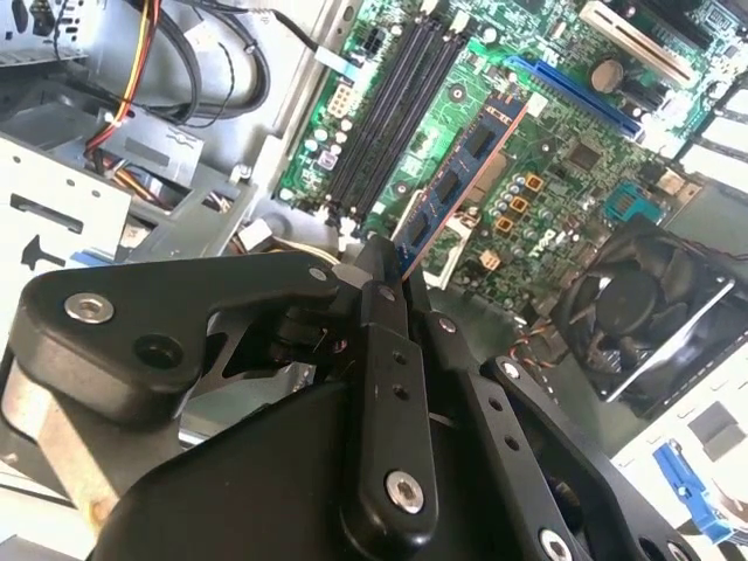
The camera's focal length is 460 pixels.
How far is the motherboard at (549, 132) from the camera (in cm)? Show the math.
Physical size ≈ 25.3 cm
Endpoints: (342, 52), (698, 191)
Size in the image = √((698 - 342)² + (191 - 52)²) = 382 px
Distance = focal length · physical size / size in the image = 460 · 25.3 / 382 = 30.5 cm
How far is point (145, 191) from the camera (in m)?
0.323
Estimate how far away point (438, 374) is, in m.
0.100
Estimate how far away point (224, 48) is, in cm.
28.9
